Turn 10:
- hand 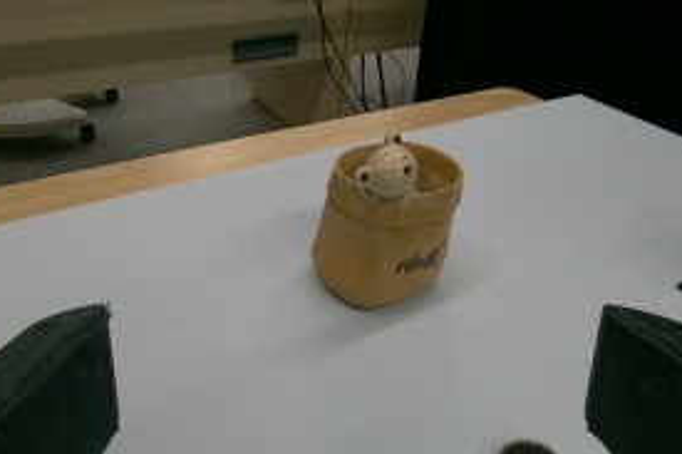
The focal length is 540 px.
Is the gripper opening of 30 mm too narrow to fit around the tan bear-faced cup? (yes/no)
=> yes
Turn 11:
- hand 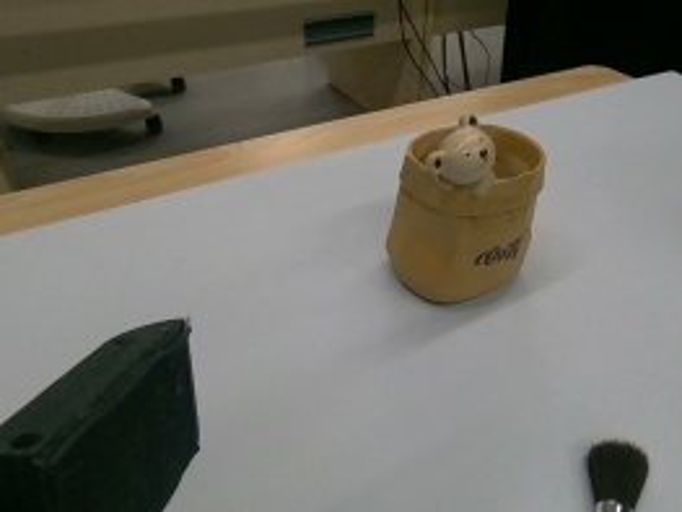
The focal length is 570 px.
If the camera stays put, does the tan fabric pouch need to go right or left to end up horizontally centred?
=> left
